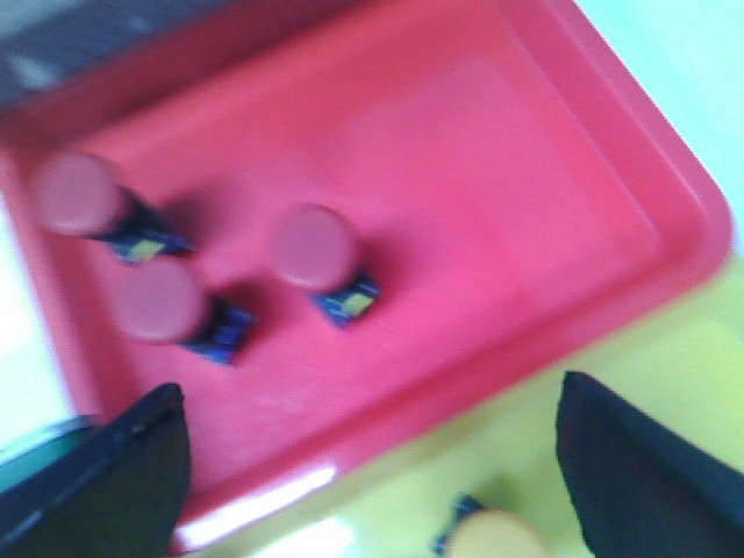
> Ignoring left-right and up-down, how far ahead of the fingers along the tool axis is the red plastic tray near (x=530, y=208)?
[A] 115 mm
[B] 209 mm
[B]
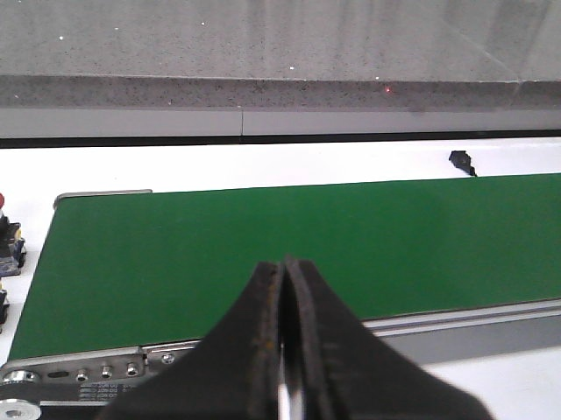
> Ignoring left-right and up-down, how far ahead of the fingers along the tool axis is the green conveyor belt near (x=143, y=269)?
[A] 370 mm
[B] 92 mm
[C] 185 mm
[C]
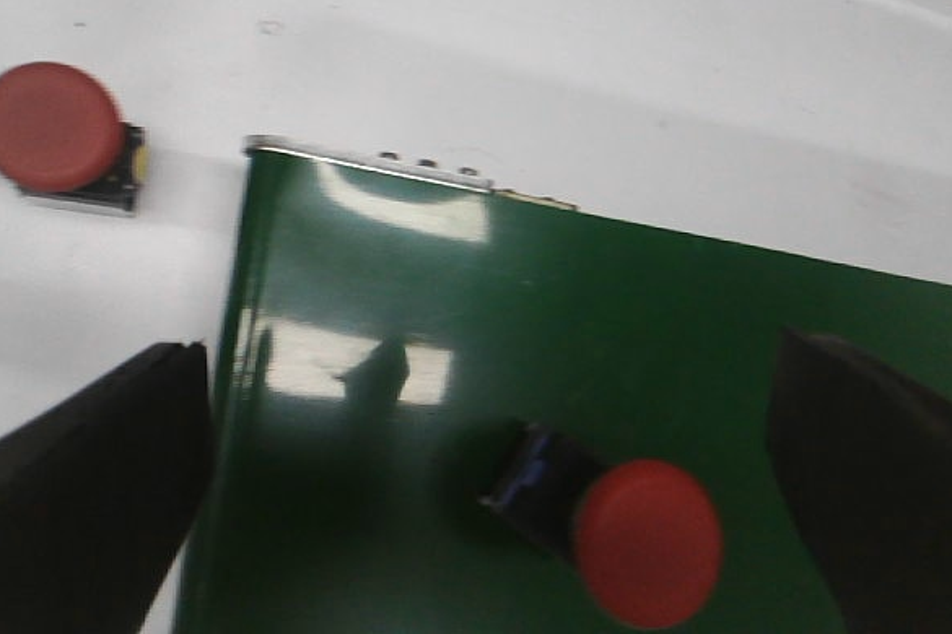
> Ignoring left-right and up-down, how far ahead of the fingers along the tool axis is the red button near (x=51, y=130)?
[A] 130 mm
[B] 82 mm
[A]
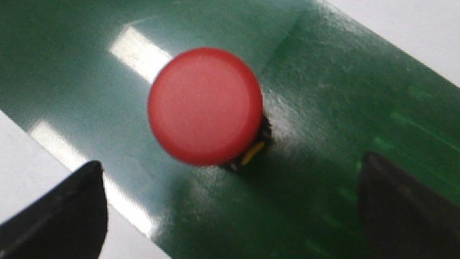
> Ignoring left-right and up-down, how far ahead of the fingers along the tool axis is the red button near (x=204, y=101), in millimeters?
7 mm
